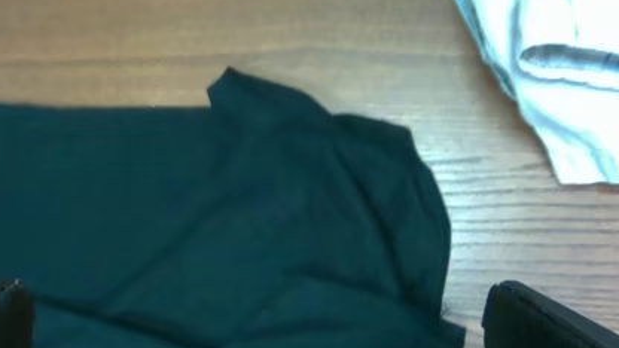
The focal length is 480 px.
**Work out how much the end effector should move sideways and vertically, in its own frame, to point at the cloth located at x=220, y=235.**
3.4 centimeters to the left, 18.8 centimeters down

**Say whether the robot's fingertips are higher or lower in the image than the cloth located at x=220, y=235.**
lower

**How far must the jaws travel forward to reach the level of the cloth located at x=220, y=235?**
27.1 centimeters

